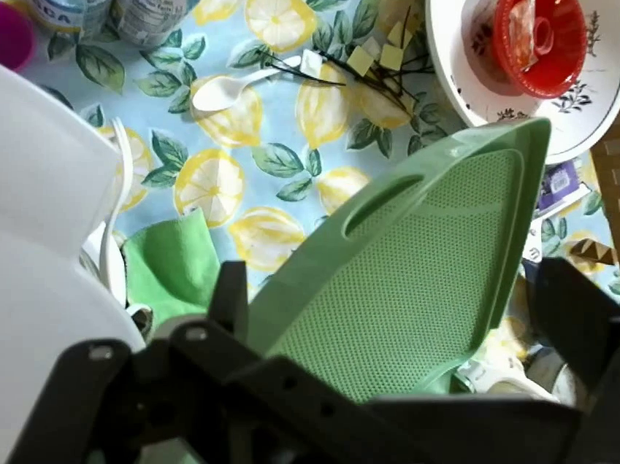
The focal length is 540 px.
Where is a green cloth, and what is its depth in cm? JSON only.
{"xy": [172, 264], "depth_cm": 49.2}
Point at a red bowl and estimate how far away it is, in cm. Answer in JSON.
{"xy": [549, 78], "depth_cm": 65.6}
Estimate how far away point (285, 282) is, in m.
0.220
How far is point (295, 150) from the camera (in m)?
0.564
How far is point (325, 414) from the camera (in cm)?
8.2
